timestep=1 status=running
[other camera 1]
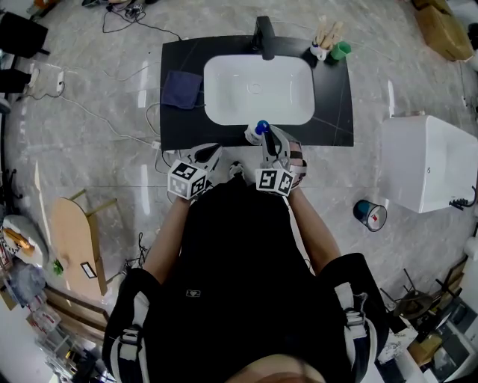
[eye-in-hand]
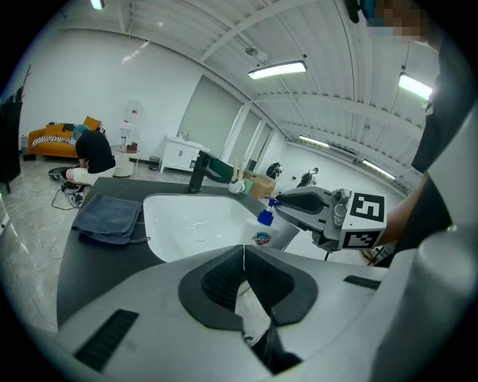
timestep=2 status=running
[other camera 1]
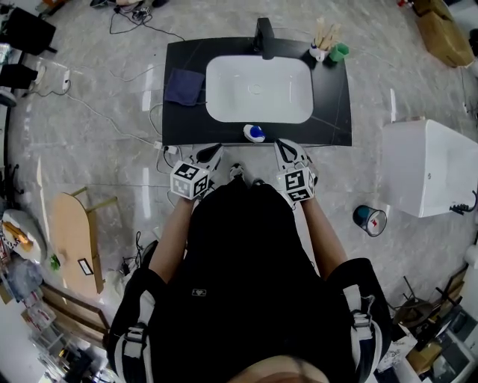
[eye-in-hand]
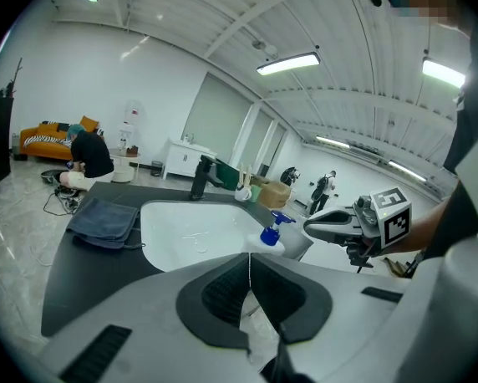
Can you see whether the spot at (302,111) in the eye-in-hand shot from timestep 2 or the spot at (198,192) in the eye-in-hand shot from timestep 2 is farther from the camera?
The spot at (302,111) in the eye-in-hand shot from timestep 2.
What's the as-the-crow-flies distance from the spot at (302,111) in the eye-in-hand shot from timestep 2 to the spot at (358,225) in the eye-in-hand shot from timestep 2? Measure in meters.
About 4.10 meters.
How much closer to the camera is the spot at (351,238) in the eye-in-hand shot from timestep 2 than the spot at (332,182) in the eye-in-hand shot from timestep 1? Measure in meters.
3.44 meters.
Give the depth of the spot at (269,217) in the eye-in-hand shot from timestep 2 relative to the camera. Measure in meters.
About 0.62 meters.
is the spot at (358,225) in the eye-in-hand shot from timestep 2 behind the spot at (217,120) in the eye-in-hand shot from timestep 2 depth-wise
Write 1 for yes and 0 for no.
0
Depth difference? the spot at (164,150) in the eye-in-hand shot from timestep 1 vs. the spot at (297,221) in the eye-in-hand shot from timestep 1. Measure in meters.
About 2.21 meters.
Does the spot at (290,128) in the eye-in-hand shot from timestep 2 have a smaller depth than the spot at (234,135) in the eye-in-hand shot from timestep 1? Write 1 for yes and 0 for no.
0
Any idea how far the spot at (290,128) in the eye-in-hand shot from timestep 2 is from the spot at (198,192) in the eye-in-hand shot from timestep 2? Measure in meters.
About 4.87 meters.
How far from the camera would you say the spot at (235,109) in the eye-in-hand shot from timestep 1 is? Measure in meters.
About 3.11 meters.
